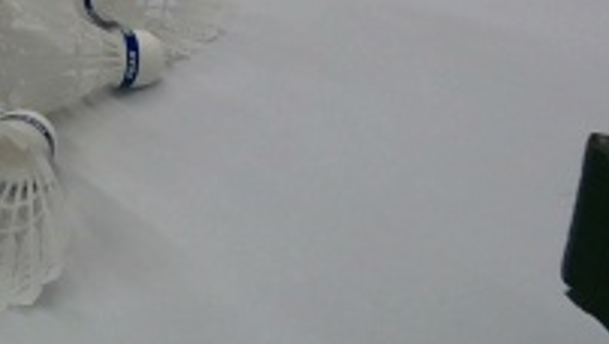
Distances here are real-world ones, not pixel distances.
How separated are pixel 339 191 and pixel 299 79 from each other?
8.3cm

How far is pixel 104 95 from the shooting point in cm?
28.7

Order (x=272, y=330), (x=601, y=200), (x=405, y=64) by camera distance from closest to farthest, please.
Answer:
(x=601, y=200)
(x=272, y=330)
(x=405, y=64)

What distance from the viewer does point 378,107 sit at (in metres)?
0.29

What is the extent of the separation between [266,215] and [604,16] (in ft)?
0.80

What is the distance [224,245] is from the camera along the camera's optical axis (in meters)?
0.21

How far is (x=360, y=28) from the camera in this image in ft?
1.15

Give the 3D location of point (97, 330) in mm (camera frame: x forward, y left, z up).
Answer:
(183, 59, -45)

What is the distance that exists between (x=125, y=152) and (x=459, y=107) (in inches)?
5.60

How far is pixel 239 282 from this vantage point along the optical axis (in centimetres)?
20.2

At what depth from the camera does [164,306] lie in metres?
0.19

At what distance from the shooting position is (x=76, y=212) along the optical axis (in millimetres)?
223

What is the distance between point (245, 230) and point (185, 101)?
8.8 cm

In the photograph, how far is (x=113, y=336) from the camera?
7.18 inches

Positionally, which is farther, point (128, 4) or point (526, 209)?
point (128, 4)

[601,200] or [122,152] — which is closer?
[601,200]

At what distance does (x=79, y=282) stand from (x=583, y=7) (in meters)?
0.31

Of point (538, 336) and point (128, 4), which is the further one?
point (128, 4)

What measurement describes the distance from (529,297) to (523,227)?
1.24 inches

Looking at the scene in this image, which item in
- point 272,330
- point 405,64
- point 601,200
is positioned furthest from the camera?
point 405,64

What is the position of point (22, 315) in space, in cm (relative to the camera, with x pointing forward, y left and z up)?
(18.5, 8.2, -4.2)

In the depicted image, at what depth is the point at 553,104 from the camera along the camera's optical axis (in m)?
0.29

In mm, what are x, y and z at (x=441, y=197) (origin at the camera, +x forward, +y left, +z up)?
(240, -46, -8)
